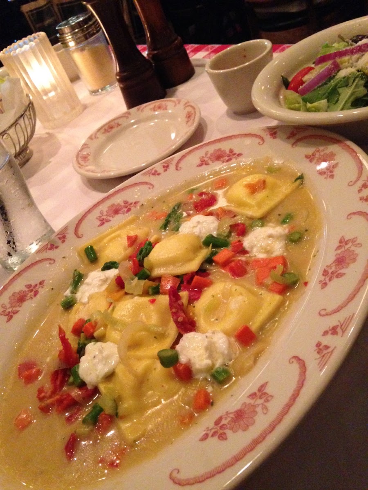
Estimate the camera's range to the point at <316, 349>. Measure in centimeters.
41.7 cm from the camera.
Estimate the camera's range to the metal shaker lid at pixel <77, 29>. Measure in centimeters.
83.8 cm from the camera.
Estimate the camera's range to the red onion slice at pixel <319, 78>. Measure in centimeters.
56.3 cm from the camera.
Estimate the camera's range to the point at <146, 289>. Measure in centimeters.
53.5 cm from the camera.
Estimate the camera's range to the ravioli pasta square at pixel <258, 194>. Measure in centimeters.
55.3 cm from the camera.
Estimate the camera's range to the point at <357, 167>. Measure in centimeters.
49.6 cm from the camera.
